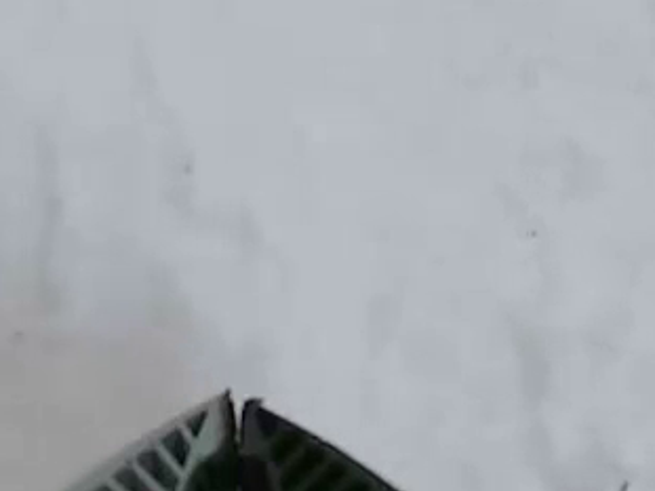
<question>What's the range from the camera to the spot at 93,228, in meters? Roughly is fine. Digits only.</question>
<answer>0.15</answer>
<question>what is distance between the spot at 386,192 and the spot at 180,171
(in meters) Roughly is fine. Digits only.</question>
<answer>0.03</answer>
<question>What distance separates the spot at 567,384 from the camera, in meters? Roughly is fine. Digits only.</question>
<answer>0.14</answer>
<question>The spot at 276,241 and the spot at 645,281: distance, in meters? Roughly is fine. Digits only.</question>
<answer>0.05</answer>
<question>The spot at 93,228 is how far from the spot at 567,384, in meters? Roughly is fine. Digits only.</question>
<answer>0.08</answer>
<question>Is the camera more than 0.09 m away from the spot at 386,192?</question>
<answer>yes</answer>
